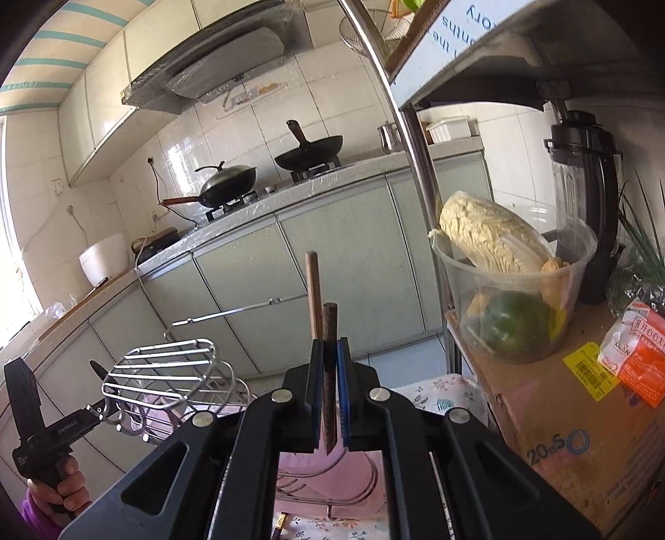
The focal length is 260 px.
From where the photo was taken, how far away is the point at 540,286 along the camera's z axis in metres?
0.242

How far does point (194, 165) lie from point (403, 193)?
1.234 metres

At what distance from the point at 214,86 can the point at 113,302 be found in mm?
1227

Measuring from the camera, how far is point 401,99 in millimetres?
265

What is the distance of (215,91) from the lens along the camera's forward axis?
104.1cm

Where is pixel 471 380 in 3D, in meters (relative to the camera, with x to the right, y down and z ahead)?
(0.194, 0.135, 0.298)

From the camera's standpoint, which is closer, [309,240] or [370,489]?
[370,489]

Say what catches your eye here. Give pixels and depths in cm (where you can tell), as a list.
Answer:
- cardboard box (560, 415)
- blender (589, 199)
- orange packet (636, 357)
- wire rack (166, 374)
- steel shelf post (415, 145): 32.3 cm

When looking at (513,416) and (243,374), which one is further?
(243,374)

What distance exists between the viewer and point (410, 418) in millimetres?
67

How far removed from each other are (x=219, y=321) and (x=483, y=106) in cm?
130.4

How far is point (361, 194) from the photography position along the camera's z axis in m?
0.794

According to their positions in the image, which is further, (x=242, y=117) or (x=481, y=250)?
(x=242, y=117)

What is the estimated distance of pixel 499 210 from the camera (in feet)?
0.945

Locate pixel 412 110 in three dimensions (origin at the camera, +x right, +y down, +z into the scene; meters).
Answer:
(0.117, -0.248, 0.294)

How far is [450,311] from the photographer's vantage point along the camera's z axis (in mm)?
416

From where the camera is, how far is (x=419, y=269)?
0.899 m

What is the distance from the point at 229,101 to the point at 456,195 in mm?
1410
